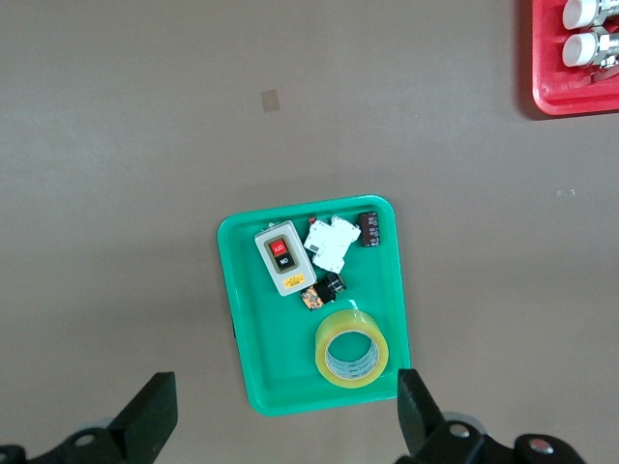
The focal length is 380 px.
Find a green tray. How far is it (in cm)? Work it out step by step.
Pixel: (276, 328)
Edge pixels: (302, 204), (333, 406)
Size in pixels = sqrt((333 - 302)^2 + (406 - 204)^2) = 204 px
True size: about 32.9 cm
Distance = focal length * true size / size in pixels = 380 * 32.9 / 204 = 61.3 cm
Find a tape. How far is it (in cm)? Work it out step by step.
Pixel: (346, 374)
Edge pixels: (352, 309), (352, 388)
Size in pixels = 388 - 309 = 79 px
True size: about 11.9 cm
Distance = focal length * true size / size in pixels = 380 * 11.9 / 79 = 57.2 cm
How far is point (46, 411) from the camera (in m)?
0.623
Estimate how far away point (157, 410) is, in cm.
13.2
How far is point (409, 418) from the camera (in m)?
0.130
